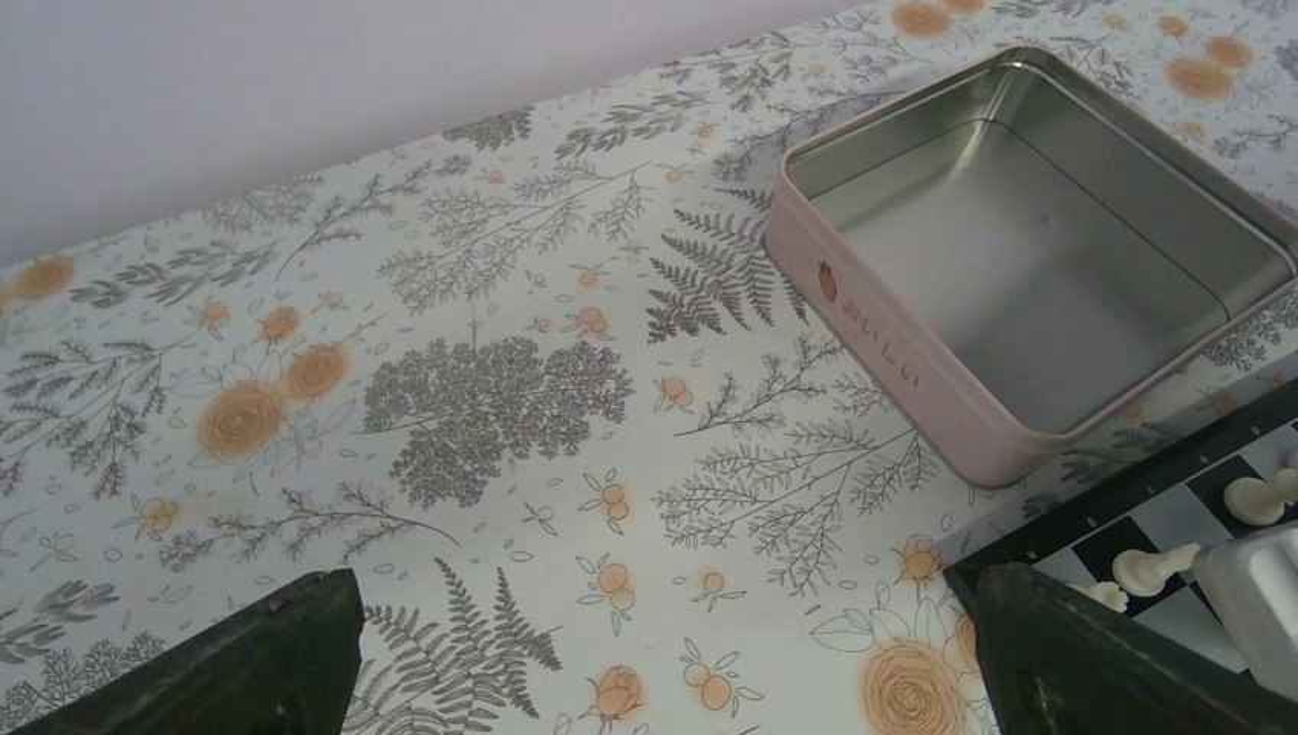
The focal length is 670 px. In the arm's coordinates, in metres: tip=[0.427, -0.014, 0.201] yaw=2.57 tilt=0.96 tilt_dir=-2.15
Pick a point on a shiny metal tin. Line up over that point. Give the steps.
Shiny metal tin: pixel (890, 368)
Going straight down, the gripper lands at: (664, 697)
Offset right in the picture: about 0.107 m
Offset up in the picture: about 0.137 m
Picture right, in the arm's axes = (cos(yaw), sin(yaw)) = (cos(2.57), sin(2.57)) = (-0.841, 0.541)
Picture up, in the arm's axes = (-sin(yaw), cos(yaw)) = (-0.541, -0.841)
Move = offset right * picture right + offset up * picture up = 0.107 * (-0.841, 0.541) + 0.137 * (-0.541, -0.841) = (-0.164, -0.057) m
Goal = tip + move = (0.427, -0.014) + (-0.164, -0.057) = (0.263, -0.071) m
Length of the move = sqrt((-0.164)^2 + (-0.057)^2) = 0.174 m
Lined up to begin with (within 0.02 m)? 0.174 >= 0.02, so no
